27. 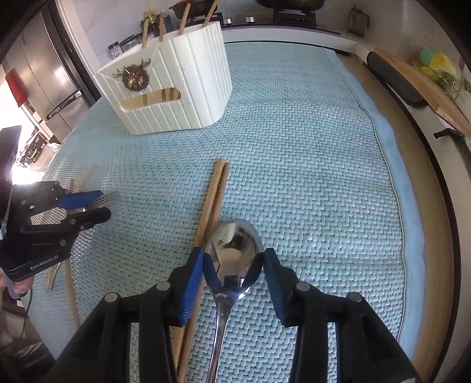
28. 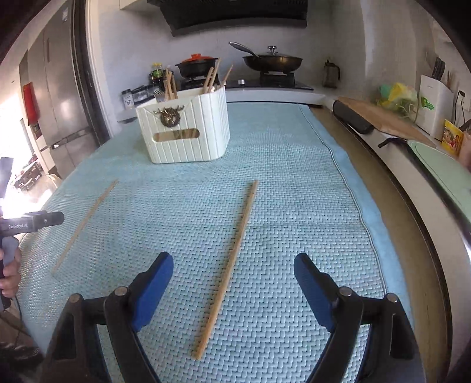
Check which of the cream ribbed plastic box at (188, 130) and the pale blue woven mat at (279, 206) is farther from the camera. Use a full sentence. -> Out of the cream ribbed plastic box at (188, 130) and the pale blue woven mat at (279, 206), the one further from the camera is the cream ribbed plastic box.
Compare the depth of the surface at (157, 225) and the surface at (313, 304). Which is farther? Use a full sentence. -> Depth comparison of the surface at (157, 225) and the surface at (313, 304): the farther is the surface at (157, 225).
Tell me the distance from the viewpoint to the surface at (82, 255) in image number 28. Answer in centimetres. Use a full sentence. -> The estimated depth of the surface at (82, 255) in image number 28 from the camera is 18.7 centimetres.
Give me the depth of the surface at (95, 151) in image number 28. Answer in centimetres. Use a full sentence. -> From where the picture was taken, the surface at (95, 151) in image number 28 is about 50.3 centimetres away.
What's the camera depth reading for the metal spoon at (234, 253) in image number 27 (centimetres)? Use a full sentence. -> The estimated depth of the metal spoon at (234, 253) in image number 27 from the camera is 11.8 centimetres.
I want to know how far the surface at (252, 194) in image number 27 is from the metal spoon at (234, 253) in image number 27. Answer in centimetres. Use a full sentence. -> The estimated distance from the metal spoon at (234, 253) in image number 27 to the surface at (252, 194) in image number 27 is 6.4 centimetres.
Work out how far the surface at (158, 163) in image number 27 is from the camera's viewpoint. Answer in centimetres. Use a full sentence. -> The depth at the surface at (158, 163) in image number 27 is 19.9 centimetres.
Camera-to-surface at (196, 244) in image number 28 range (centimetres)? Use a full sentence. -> The range from the camera to the surface at (196, 244) in image number 28 is 19.6 centimetres.
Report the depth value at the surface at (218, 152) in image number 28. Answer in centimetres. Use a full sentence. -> From the look of it, the surface at (218, 152) in image number 28 is 32.2 centimetres from the camera.
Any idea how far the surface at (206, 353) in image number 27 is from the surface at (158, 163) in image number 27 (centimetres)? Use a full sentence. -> The direct distance between the surface at (206, 353) in image number 27 and the surface at (158, 163) in image number 27 works out to 20.2 centimetres.
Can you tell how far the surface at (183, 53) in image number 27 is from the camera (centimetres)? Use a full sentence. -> The estimated depth of the surface at (183, 53) in image number 27 from the camera is 12.3 centimetres.
